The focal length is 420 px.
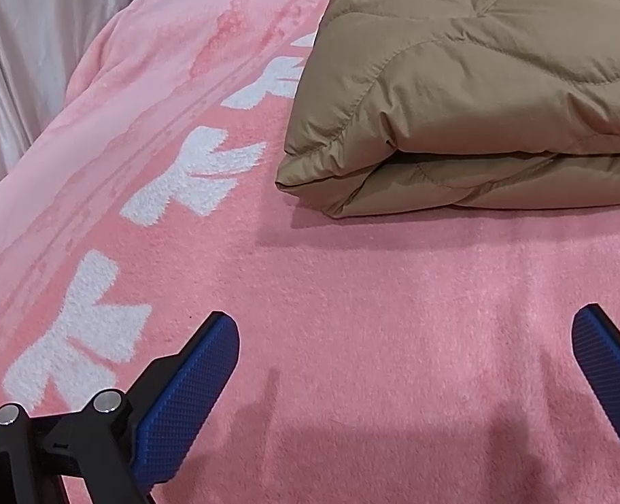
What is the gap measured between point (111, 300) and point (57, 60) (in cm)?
50.8

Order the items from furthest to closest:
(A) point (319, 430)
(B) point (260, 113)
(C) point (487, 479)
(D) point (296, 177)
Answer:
(B) point (260, 113) > (D) point (296, 177) > (A) point (319, 430) > (C) point (487, 479)

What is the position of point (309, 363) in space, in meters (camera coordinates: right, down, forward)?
(-0.001, 0.045, 0.166)

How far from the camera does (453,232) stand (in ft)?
0.623

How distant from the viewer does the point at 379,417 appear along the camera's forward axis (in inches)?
5.53

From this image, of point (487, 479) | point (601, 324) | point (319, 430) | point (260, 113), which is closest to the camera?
point (601, 324)

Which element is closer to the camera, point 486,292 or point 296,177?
point 486,292

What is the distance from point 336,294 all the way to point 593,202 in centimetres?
12.8

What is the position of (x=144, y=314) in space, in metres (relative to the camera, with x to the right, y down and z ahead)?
(-0.089, 0.035, 0.210)

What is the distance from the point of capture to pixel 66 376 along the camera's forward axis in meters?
0.190

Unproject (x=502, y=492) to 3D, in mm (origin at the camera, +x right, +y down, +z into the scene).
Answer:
(55, 79, 107)

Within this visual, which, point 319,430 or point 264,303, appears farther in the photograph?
point 264,303

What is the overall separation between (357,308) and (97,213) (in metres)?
0.222

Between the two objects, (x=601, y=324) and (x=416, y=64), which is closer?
(x=601, y=324)

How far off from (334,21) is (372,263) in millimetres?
138

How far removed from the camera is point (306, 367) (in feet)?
0.541

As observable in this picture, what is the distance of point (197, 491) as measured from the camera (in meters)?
0.136

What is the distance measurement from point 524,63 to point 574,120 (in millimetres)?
31

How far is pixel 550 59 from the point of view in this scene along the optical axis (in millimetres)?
133

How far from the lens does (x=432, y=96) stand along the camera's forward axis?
0.151m

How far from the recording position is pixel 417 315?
166 mm

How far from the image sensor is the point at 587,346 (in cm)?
9.2

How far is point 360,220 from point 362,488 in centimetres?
13.4
